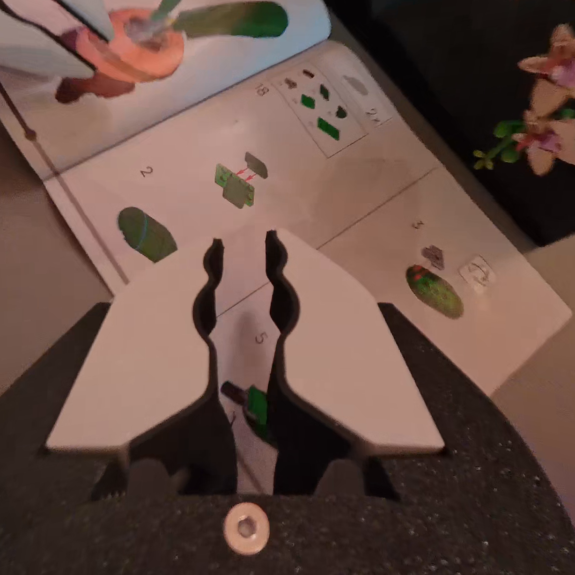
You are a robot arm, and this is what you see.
Depth of the booklet at (286,168) from the viewer? (in mm) -> ~188 mm.
The spot at (463,445) — depth? (in mm) -> ~68 mm.
From the spot at (463,445), how far is the booklet at (286,168)? (in mm) -> ~150 mm.
What is the direct line distance between the spot at (78,92) and the spot at (450,325)? (in mm) -> ~206 mm.
What's the depth of the spot at (450,325) in this frame? (in mm) -> ~186 mm.
In this picture, how far from the camera is the spot at (52,240)? (in mm) -> ~157 mm.
Looking at this photo, what's the depth of the spot at (261,126)? (in mm) -> ~188 mm.
